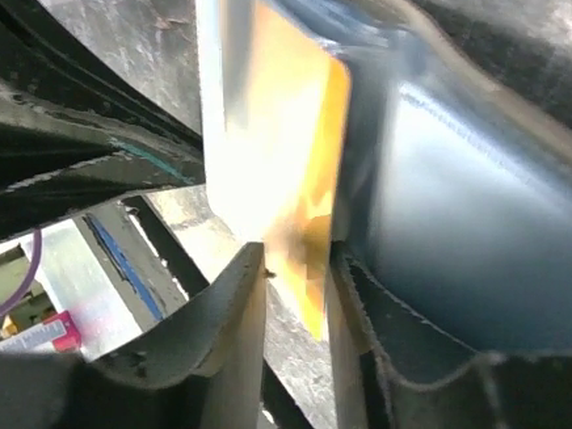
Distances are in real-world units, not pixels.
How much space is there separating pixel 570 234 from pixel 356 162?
0.04 metres

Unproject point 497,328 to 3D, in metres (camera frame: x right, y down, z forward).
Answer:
(0.038, 0.021, 0.102)

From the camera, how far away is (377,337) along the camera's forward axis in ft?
0.28

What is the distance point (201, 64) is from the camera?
0.15 meters

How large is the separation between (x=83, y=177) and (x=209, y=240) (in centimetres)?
7.2

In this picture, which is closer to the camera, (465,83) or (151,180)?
(465,83)

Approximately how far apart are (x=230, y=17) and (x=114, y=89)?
0.164 feet

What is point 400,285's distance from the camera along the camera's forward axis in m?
0.12

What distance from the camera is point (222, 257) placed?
234 mm

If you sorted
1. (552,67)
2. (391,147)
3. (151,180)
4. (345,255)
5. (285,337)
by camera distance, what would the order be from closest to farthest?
1. (552,67)
2. (391,147)
3. (345,255)
4. (151,180)
5. (285,337)

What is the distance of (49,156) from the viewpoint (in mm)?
161

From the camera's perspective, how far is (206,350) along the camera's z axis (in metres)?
0.08

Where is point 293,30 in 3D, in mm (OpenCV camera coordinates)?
(1, -37, 111)

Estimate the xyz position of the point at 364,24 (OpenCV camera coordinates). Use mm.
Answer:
(14, -35, 102)

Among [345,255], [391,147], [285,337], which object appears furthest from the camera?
[285,337]

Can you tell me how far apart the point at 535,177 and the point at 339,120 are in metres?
0.04

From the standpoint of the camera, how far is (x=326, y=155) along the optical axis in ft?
0.39

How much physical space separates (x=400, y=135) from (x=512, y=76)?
22 millimetres

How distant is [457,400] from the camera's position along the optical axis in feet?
0.13

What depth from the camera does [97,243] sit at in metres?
0.39

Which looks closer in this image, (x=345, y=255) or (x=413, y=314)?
(x=413, y=314)

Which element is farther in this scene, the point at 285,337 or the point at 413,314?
the point at 285,337

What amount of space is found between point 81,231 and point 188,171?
0.893ft
